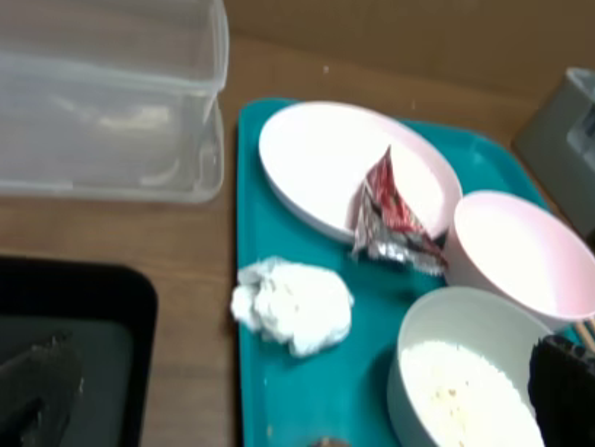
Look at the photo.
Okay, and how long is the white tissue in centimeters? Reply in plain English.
Somewhere around 7.3 centimetres.
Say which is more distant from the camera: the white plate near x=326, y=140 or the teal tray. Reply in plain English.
My answer is the white plate.
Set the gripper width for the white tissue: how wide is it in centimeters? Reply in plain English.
I'd estimate 4.8 centimetres.
